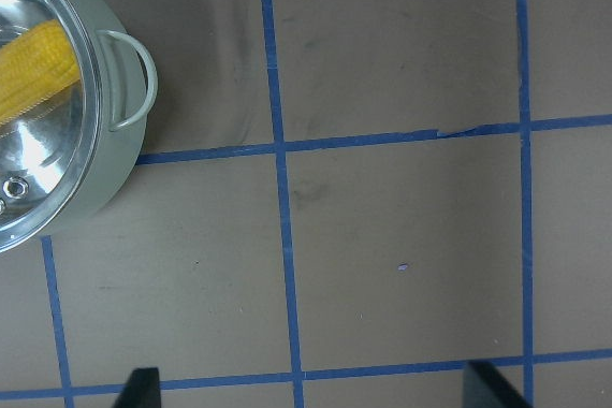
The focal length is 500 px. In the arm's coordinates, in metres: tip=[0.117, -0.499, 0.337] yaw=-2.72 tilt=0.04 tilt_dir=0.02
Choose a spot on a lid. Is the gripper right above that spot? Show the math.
Lid: pixel (12, 126)
Where the gripper would land: (296, 222)
Error right in the picture ≈ -0.242 m
Error up in the picture ≈ 0.098 m
Picture right, in the arm's axes = (cos(yaw), sin(yaw)) = (cos(-2.72), sin(-2.72)) = (-0.912, -0.409)
Picture up, in the arm's axes = (-sin(yaw), cos(yaw)) = (0.409, -0.912)
Move = error right × picture right + error up × picture up = -0.242 × (-0.912, -0.409) + 0.098 × (0.409, -0.912) = (0.261, 0.010) m
New position = tip + move = (0.117, -0.499) + (0.261, 0.010) = (0.378, -0.489) m
Distance to move = √(0.261² + 0.010²) = 0.261 m
Lined up (within 0.02 m)? 0.261 ≥ 0.02, so no
